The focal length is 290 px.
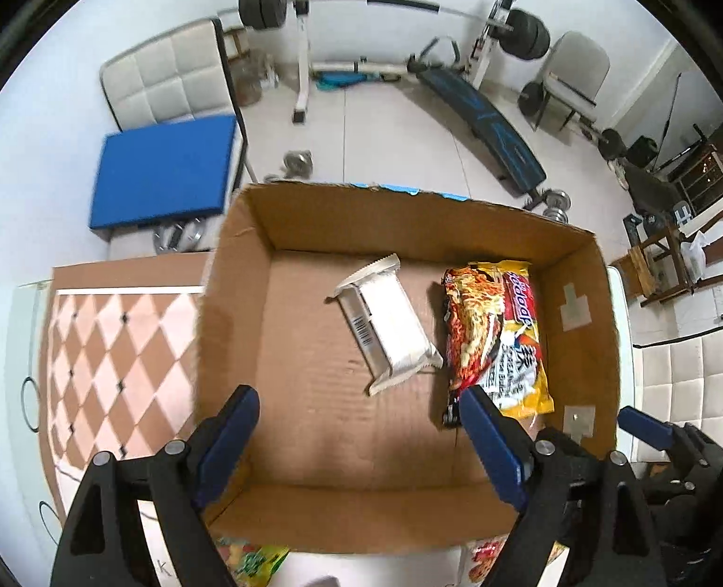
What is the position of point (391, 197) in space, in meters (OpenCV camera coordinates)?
(0.022, -0.071, 0.205)

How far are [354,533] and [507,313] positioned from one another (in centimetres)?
22.5

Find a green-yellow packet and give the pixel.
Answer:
[252,566]

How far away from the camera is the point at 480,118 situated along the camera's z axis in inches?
46.99

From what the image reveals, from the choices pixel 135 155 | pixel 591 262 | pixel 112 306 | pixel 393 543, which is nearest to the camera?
pixel 393 543

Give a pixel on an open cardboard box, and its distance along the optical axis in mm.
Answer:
[243,270], 222 mm

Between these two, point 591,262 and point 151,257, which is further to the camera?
point 151,257

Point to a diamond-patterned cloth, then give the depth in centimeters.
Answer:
(111,355), 25.1 centimeters

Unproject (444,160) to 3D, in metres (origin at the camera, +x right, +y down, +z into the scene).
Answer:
(0.418, -0.672, 1.300)

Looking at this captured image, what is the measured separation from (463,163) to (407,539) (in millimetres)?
1511

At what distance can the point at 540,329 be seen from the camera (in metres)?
0.288

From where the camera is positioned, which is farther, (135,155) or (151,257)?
(135,155)

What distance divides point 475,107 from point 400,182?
25.17 inches

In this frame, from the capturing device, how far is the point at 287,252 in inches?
11.49

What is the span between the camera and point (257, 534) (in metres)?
0.127

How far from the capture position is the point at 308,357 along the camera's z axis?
10.40 inches

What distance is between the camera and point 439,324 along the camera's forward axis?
28.6 centimetres

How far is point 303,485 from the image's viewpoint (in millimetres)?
224

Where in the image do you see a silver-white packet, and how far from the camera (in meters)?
(394, 327), 0.248 meters

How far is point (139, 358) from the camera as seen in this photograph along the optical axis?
0.834 ft

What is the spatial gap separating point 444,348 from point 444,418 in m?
0.071
